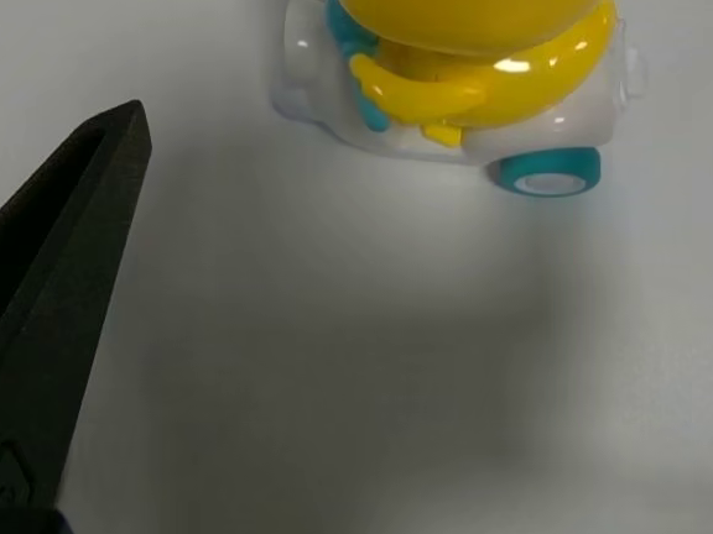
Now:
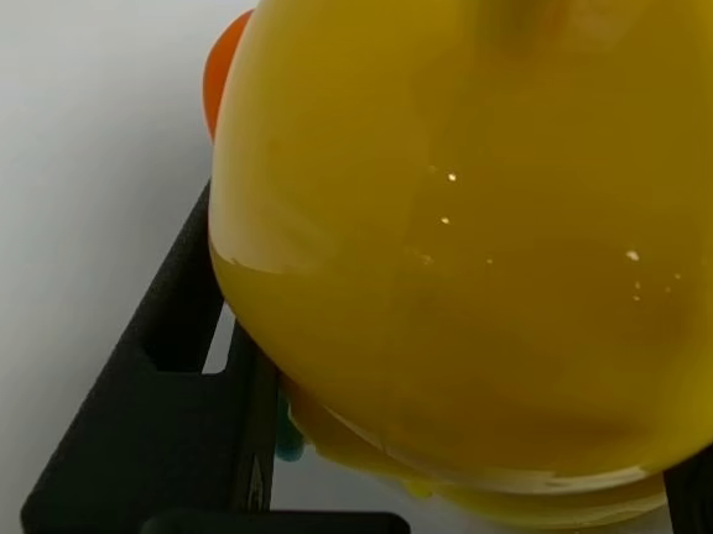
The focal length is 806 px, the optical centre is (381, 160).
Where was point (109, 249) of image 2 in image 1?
[224, 9]
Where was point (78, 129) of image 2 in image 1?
out of view
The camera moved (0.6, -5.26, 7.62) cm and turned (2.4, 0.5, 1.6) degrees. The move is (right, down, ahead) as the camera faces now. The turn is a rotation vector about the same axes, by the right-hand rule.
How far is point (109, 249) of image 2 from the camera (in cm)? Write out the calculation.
In image 1: (224, 9)
Lens distortion: small
Corrected for the turn = (224, 9) rotated by (-2.4, -0.5, -1.6) degrees = (214, 48)
Shift in y = 48 - 249 = -201 px
Pixels from centre = 48 - 160 = -112 px
Depth = (focal length * move down - pixels from centre * move ahead) / shift = (806 * (-5.26) - (-112) * 7.62) / (-201) = (-4239.56 - (-853.44)) / (-201) = -3386.12 / (-201) = 16.8 cm
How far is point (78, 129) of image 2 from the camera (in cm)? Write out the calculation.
In image 1: out of view, so can't triangulate
Estimated depth ~ 17.8 cm
